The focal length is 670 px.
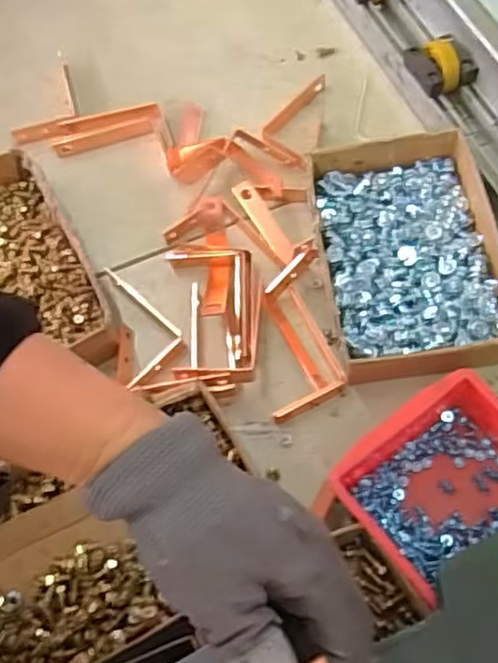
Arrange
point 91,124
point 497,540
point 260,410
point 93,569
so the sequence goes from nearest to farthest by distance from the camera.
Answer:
point 497,540, point 93,569, point 260,410, point 91,124

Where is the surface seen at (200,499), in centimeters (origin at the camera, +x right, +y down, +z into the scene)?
(-1.8, 6.7, 26.7)

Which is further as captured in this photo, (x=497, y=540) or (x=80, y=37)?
(x=80, y=37)

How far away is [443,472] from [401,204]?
0.244 meters

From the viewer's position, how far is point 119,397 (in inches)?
11.08

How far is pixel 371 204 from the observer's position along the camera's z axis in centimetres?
59.7

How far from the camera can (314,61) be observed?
72.6 cm

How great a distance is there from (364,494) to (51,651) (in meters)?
0.233

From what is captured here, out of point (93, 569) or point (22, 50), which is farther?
point (22, 50)

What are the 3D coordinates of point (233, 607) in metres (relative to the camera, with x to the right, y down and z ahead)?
(-0.005, 0.103, 0.250)

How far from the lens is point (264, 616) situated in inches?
10.09

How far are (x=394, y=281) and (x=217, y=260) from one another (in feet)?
0.522

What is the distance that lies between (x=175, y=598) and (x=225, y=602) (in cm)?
2.0

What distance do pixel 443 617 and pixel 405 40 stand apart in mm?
568

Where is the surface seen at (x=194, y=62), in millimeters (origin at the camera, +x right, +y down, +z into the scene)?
(-57, -296, 754)

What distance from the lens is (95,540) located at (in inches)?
19.10

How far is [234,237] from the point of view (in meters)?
0.636

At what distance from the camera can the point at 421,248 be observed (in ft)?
1.867

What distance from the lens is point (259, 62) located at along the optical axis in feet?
2.409

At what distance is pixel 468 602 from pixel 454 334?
0.701 ft

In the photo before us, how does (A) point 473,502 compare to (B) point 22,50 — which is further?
(B) point 22,50

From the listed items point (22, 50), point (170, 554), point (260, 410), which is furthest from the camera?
point (22, 50)

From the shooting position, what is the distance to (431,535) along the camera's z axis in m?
0.471
